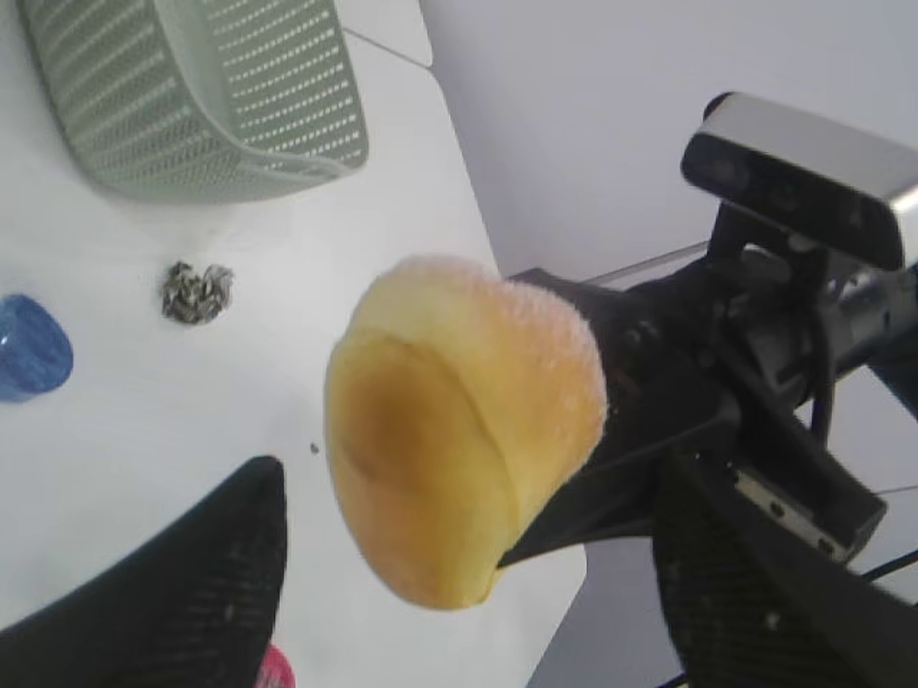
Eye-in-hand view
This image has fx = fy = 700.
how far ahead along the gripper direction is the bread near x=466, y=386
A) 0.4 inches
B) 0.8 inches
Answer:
B)
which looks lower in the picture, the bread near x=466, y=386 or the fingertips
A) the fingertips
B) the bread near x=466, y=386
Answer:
A)
